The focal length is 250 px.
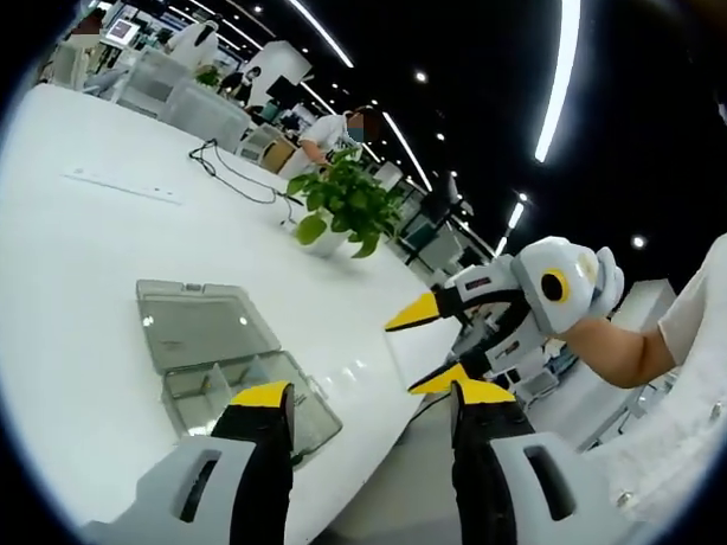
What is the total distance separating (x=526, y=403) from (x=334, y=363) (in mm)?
2512

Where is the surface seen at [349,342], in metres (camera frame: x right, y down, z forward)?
(-0.027, 0.140, 0.483)

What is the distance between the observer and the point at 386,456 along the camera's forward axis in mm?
302

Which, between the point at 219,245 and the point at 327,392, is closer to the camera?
the point at 327,392

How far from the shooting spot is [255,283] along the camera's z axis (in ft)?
1.342

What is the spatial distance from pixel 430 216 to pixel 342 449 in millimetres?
2022

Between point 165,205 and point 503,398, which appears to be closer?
point 503,398

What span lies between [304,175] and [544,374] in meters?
2.462

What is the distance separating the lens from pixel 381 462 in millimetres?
287

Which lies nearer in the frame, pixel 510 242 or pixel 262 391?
pixel 262 391

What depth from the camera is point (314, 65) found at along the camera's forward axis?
13.597ft

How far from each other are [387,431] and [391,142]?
19.613ft

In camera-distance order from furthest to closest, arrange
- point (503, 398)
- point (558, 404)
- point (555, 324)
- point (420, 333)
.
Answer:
point (558, 404), point (420, 333), point (555, 324), point (503, 398)

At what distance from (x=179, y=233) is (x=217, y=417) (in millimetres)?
307

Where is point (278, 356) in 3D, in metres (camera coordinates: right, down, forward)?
(-0.100, 0.098, 0.270)

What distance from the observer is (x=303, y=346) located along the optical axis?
0.378m

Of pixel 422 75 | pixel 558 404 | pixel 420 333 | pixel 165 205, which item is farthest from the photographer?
pixel 422 75

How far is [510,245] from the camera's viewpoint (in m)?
5.075

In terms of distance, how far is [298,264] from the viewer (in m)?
0.597

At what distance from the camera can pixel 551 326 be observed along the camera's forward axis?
15.7 centimetres

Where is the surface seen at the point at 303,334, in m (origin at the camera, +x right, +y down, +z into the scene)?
(-0.100, 0.104, 0.401)

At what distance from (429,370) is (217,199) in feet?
2.362

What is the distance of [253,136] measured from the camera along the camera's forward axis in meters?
2.282
